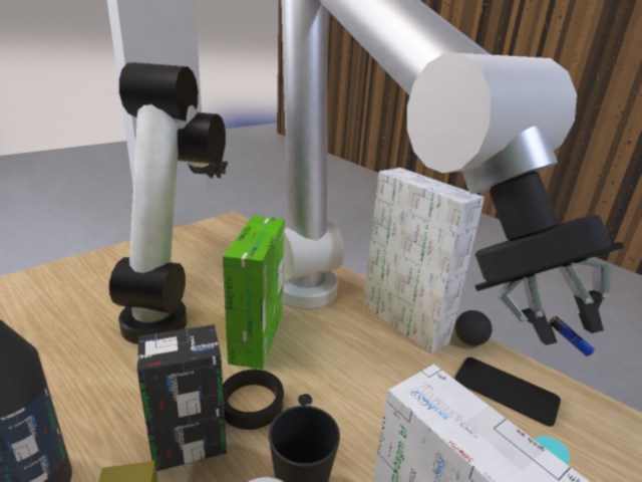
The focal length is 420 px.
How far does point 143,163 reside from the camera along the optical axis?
70.3 centimetres

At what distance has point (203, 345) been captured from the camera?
1.664ft

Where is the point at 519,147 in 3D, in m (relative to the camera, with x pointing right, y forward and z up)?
(0.176, 0.374, 0.083)

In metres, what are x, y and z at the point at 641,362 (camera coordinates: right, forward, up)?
(1.366, 1.797, -0.515)

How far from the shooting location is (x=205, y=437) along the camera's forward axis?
54.0 centimetres

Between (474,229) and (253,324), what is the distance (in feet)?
1.299

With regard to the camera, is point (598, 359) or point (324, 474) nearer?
point (324, 474)

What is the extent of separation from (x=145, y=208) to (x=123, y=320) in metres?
0.210

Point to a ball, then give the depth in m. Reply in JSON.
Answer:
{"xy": [473, 327], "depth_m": 0.767}

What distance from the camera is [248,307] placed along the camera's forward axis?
0.663 metres

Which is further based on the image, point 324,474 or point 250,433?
point 250,433

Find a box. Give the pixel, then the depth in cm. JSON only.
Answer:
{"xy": [182, 395], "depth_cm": 49.9}

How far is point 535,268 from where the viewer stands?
382 mm

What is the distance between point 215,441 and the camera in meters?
0.549

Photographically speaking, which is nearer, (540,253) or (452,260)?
(540,253)

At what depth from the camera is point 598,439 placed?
0.624m

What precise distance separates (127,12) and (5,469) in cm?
162.4

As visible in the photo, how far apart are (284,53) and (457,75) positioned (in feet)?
1.532

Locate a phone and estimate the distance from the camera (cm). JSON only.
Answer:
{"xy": [510, 391], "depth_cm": 69.0}

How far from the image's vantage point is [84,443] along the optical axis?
568mm
